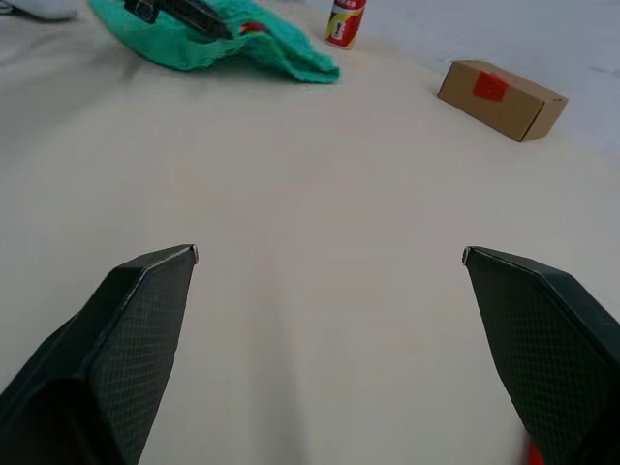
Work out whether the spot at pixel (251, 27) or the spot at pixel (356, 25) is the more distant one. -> The spot at pixel (356, 25)
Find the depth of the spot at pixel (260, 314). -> 193 mm
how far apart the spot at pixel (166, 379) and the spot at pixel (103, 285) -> 25 mm
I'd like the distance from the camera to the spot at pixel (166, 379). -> 80 mm
